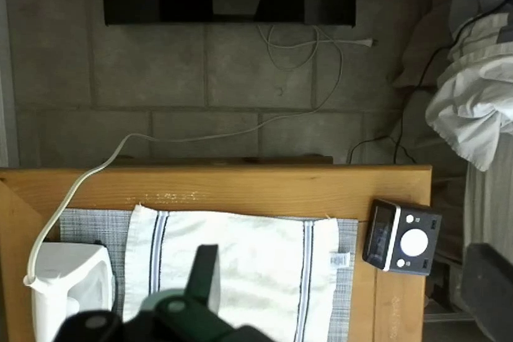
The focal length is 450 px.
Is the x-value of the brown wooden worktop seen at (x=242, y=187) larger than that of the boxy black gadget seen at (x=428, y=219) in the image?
no
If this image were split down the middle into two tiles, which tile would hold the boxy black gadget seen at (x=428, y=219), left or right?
right
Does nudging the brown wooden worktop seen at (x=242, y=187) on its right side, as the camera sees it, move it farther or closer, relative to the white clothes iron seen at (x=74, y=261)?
closer
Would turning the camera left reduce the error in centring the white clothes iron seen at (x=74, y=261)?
yes
